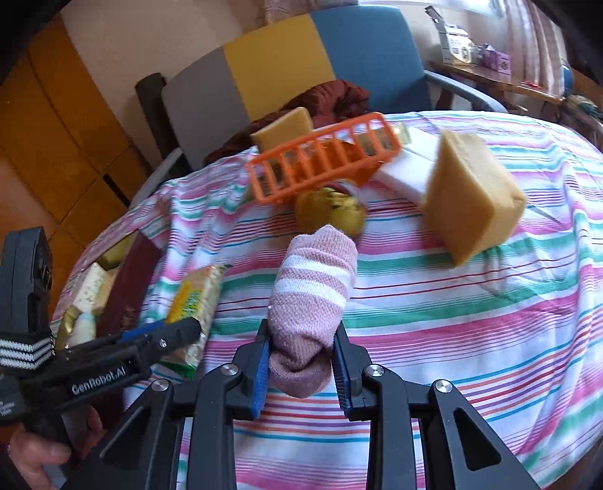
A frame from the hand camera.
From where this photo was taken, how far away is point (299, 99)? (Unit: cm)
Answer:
61.1 cm
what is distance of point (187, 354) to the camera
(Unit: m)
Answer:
0.149 m
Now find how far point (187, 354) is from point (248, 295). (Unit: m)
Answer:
0.073 m
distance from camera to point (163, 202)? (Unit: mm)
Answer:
396 mm
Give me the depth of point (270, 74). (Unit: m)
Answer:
0.660 m
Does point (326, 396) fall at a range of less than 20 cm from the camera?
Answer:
yep
